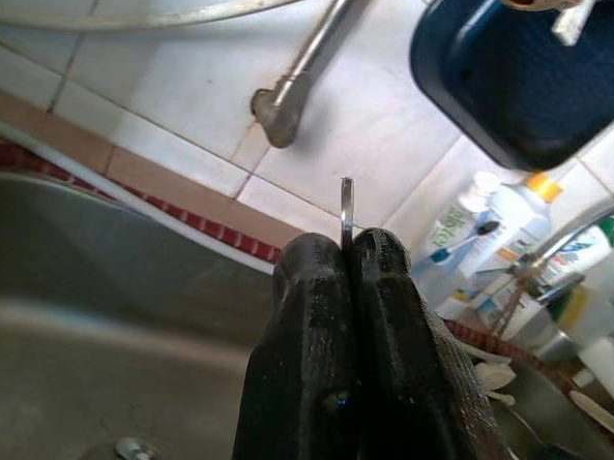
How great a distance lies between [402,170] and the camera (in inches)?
19.25

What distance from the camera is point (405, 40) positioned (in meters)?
0.404

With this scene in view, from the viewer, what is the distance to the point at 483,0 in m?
0.358

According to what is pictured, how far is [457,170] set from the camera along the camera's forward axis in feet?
1.680

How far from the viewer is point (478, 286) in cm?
53.2

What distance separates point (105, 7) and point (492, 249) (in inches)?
18.35

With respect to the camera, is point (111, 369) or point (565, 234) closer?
point (111, 369)

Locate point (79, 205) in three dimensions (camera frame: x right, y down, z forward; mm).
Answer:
(-176, -19, 323)

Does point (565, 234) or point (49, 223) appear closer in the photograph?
point (49, 223)

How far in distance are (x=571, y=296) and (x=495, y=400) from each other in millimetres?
213

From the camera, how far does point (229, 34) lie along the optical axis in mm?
357

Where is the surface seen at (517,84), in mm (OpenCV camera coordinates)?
(211, -146, 409)

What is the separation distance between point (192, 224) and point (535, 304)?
1.722ft

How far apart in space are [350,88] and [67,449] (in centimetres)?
39.8

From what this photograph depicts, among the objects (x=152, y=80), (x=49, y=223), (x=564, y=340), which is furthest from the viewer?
(x=564, y=340)

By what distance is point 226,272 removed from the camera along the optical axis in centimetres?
39.6

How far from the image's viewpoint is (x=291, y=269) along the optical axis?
0.293 ft
